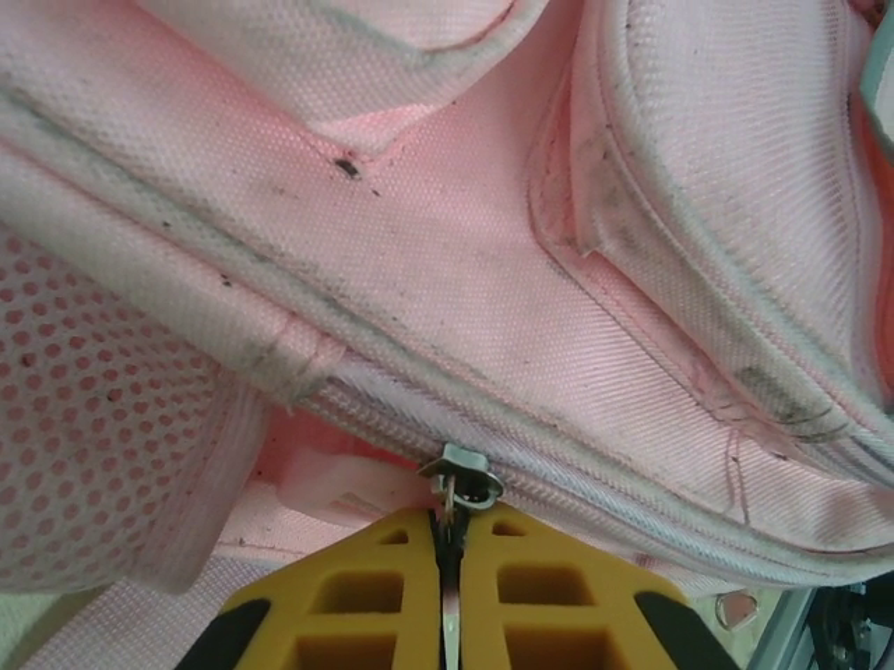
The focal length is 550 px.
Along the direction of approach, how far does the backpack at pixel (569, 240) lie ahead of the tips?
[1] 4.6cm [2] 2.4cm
[2] 2.4cm
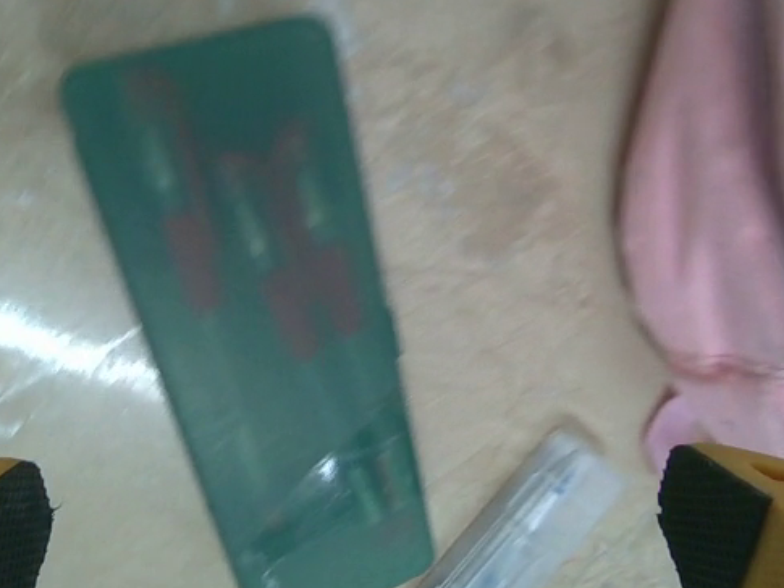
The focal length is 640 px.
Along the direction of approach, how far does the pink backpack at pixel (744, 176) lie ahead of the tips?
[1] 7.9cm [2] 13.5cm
[2] 13.5cm
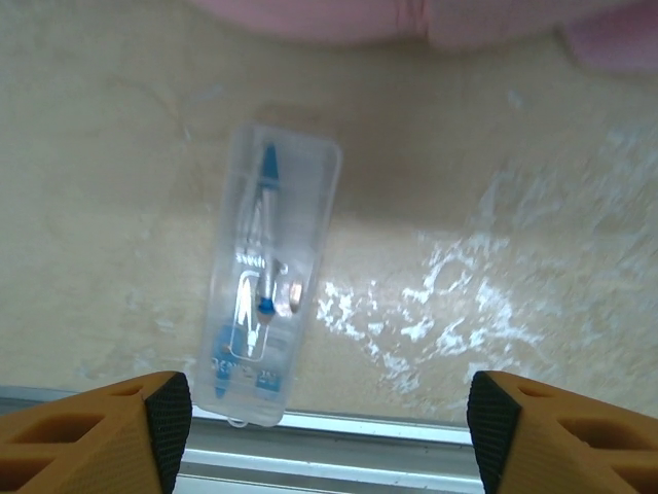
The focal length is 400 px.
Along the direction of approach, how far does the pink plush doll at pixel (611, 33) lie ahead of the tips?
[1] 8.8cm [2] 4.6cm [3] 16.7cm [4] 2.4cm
[1] 8.8cm
